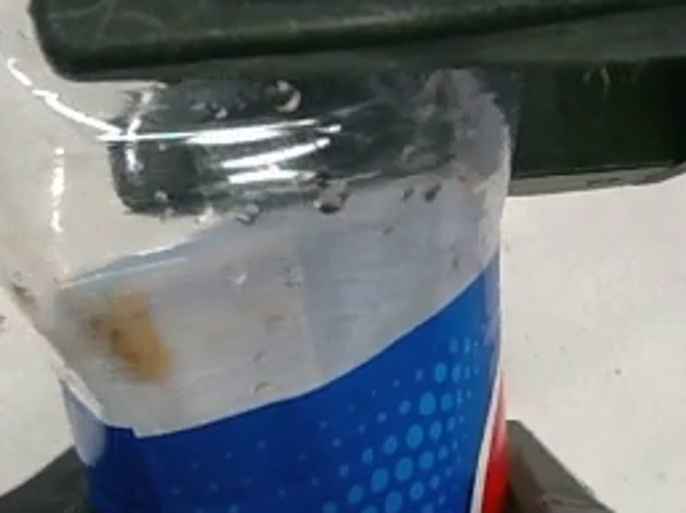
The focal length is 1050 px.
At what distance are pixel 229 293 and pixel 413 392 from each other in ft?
0.071

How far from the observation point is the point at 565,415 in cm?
47.1

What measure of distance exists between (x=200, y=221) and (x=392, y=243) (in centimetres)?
1.7

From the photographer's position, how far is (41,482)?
0.110m

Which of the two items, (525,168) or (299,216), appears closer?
(299,216)

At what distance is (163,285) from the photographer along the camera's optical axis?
0.091 meters

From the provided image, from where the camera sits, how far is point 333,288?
0.308 feet

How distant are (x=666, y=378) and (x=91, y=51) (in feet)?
1.528

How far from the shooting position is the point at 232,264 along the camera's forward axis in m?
0.091

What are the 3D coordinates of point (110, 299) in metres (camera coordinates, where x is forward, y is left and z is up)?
(0.091, 0.020, -0.004)

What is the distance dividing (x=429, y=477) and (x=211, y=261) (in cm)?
3.2

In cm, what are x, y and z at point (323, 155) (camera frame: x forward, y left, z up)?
(9.1, 0.2, 0.9)

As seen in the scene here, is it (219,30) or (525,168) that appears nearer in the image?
(219,30)

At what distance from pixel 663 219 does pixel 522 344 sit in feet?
0.385

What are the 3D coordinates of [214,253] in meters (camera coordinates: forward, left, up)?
(0.091, 0.011, 0.000)

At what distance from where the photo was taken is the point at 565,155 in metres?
0.148

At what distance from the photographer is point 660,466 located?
0.488 metres

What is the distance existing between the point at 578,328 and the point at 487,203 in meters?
0.396

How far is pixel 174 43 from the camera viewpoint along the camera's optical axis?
7.8 centimetres

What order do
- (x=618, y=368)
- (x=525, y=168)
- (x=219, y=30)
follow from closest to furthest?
(x=219, y=30), (x=525, y=168), (x=618, y=368)

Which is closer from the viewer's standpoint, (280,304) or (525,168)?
(280,304)

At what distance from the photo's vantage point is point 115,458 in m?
0.100

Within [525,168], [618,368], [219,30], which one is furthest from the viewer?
[618,368]
